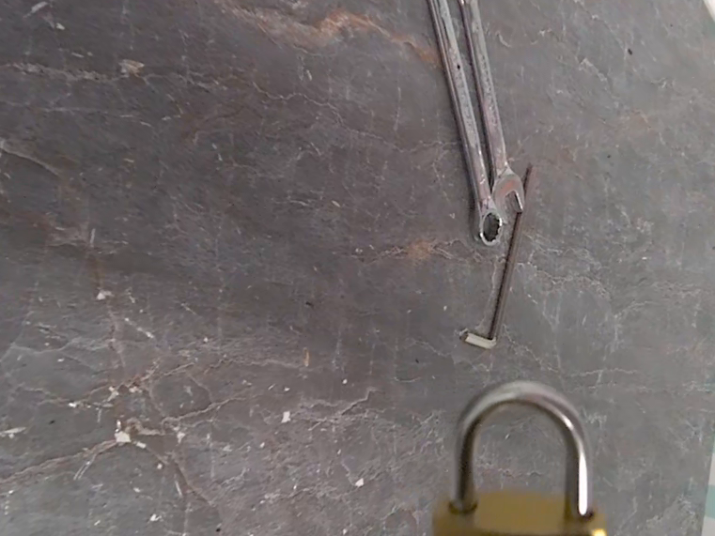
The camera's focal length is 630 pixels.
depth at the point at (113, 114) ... 254 millimeters.
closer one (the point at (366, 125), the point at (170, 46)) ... The point at (170, 46).
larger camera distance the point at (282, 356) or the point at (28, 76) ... The point at (282, 356).
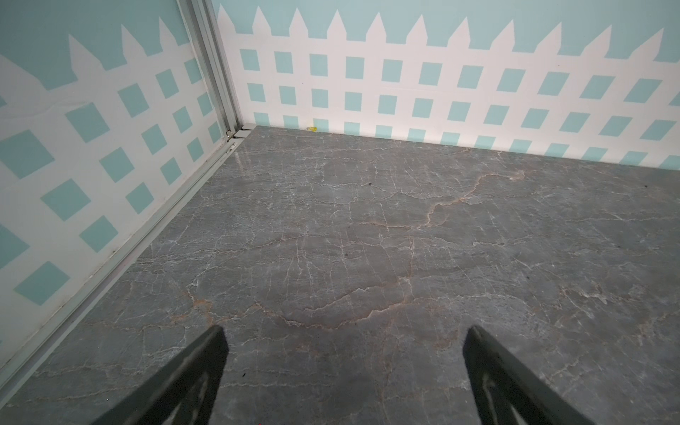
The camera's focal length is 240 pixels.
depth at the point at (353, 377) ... 170 millimeters.
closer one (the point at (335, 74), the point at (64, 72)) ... The point at (64, 72).
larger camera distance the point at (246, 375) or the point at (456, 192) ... The point at (456, 192).
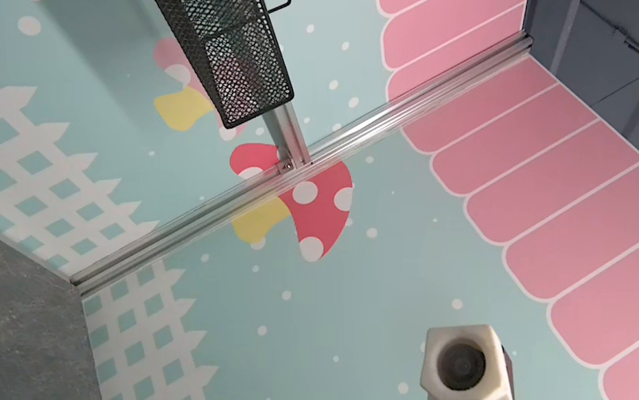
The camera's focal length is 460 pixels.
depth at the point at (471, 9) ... 818 millimeters.
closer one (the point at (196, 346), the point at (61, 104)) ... The point at (61, 104).
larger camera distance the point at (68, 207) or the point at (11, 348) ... The point at (68, 207).
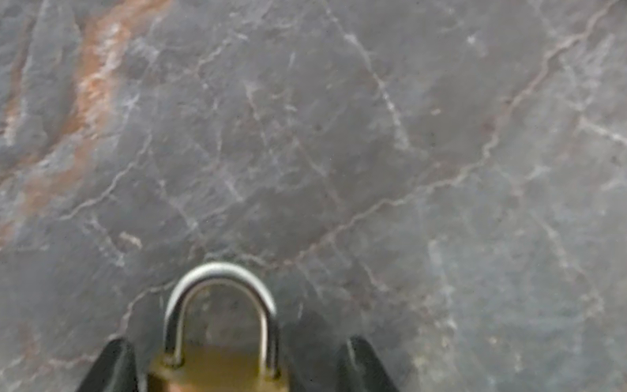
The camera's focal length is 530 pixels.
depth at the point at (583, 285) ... 108 millimeters.
